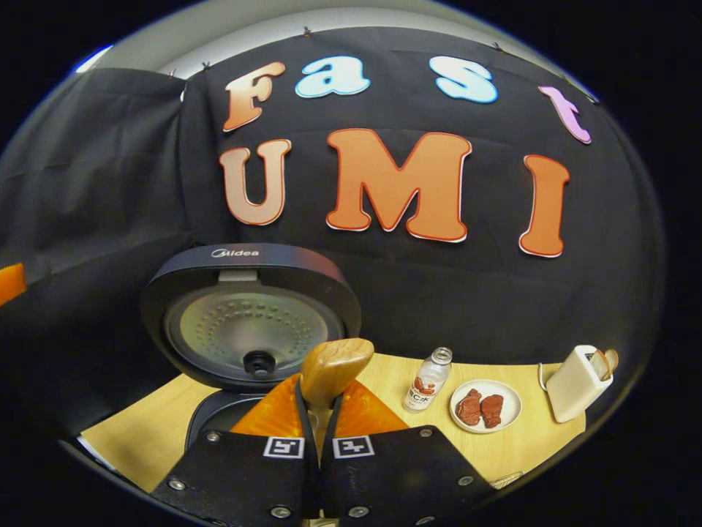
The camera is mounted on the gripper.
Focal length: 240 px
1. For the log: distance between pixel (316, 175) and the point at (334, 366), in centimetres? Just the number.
60.1
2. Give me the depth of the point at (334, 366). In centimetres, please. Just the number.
10.0
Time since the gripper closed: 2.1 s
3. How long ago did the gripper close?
The gripper closed 2.1 seconds ago.
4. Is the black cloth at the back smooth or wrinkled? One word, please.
Wrinkled
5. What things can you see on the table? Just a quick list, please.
Rice cooker, bottle, plate of brown food, white toaster-like holder
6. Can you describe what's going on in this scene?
A gripper with orange fingers is holding a wooden object over a light wood table. On the table are an open rice cooker, a small bottle, a plate with two brown pieces of food and a white container. Colourful letters are fixed to a black cloth behind it all.
